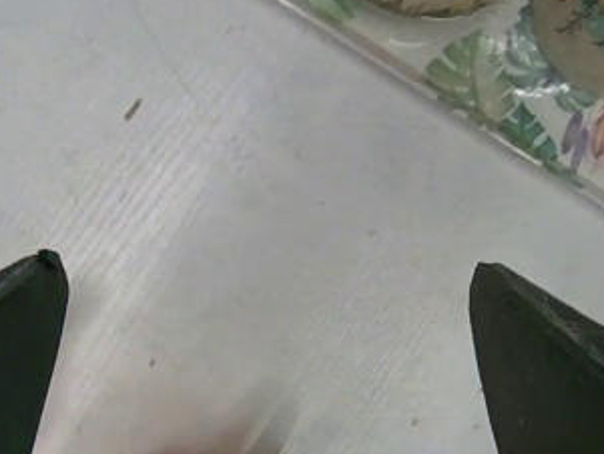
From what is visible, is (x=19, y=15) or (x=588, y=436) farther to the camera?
(x=19, y=15)

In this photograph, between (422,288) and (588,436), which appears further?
(422,288)

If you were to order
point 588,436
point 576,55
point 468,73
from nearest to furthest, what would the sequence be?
1. point 588,436
2. point 576,55
3. point 468,73

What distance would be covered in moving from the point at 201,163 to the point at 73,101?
0.069 m

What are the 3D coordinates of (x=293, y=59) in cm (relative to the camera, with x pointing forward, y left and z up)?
(38.9, 0.4, 8.3)

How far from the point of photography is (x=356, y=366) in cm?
39.7

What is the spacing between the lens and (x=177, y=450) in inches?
15.36

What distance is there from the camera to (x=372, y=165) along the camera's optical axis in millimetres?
395

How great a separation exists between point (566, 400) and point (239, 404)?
1.011 feet

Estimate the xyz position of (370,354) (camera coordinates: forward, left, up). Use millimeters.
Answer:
(398, -34, -63)

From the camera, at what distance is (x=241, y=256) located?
1.278 ft

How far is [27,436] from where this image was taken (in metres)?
0.133

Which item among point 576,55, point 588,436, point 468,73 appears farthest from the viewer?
point 468,73

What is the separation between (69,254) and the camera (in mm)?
381

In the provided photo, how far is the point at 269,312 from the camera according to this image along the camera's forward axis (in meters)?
0.392

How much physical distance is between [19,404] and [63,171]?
0.266 meters

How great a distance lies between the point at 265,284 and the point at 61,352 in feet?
0.342

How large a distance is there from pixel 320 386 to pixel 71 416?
0.122 meters

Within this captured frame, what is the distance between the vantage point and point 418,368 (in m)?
0.401

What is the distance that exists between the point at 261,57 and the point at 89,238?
0.122m

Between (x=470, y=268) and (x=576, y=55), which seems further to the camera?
(x=470, y=268)

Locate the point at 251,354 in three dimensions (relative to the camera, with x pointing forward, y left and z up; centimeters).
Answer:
(39.2, 2.5, -6.2)

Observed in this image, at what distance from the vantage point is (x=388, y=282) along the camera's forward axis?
0.397 meters
